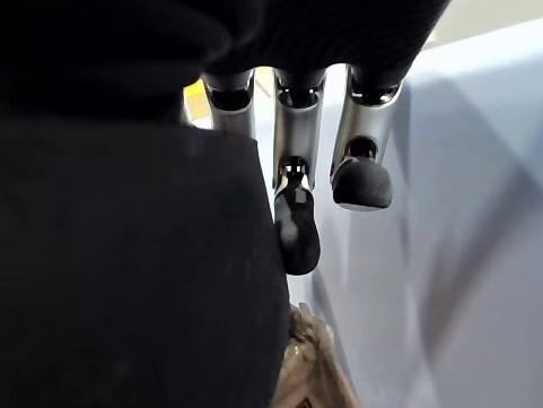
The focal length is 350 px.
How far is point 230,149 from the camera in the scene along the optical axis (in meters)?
0.09

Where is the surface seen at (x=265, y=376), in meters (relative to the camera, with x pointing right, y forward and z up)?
(-0.001, 0.083, -0.042)

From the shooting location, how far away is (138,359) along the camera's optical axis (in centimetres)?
5.9

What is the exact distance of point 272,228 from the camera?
91 millimetres

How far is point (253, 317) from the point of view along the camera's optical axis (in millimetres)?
83

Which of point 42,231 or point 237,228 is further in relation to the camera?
point 237,228

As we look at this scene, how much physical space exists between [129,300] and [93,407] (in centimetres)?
1.7

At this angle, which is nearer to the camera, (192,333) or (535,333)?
(192,333)

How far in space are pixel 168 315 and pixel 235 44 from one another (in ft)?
0.17

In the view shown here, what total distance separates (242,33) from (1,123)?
0.04m

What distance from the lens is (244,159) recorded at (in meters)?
0.09

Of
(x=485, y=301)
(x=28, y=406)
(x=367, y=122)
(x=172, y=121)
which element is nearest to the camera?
(x=28, y=406)

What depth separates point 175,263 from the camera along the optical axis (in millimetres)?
69

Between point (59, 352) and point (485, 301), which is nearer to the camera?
point (59, 352)

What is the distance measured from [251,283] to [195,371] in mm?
25

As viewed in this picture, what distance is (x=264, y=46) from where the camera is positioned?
0.08 meters

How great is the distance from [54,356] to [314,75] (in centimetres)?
10.0

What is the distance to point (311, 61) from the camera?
0.294 feet

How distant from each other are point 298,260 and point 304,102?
0.195 ft

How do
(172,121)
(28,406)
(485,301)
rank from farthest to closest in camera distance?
1. (485,301)
2. (172,121)
3. (28,406)

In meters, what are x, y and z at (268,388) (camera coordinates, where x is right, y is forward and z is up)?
(-0.001, 0.083, -0.045)

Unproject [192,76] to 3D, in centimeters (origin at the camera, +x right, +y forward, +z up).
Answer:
(-1.4, 6.4, 2.2)

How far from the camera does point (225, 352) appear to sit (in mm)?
73
